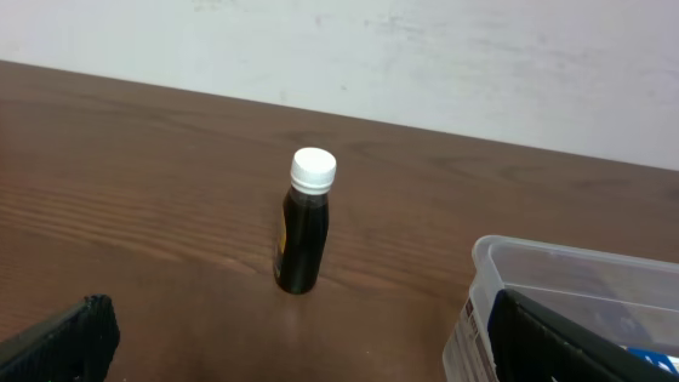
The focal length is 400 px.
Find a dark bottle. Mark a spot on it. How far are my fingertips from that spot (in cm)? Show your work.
Where the fingertips would meet: pixel (290, 312), depth: about 9.5 cm
Dark bottle: pixel (306, 232), depth: about 27.7 cm
Ahead = object depth - fingertip depth = 27.7 - 9.5 = 18.2 cm
Right of the fingertips: about 0.9 cm
Down from the fingertips: about 0.8 cm
Straight-line distance = sqrt(ahead^2 + right^2 + down^2) = sqrt(18.2^2 + 0.9^2 + 0.8^2) = 18.2 cm
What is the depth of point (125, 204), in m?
0.374
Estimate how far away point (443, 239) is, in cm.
39.1
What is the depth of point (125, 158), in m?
0.441
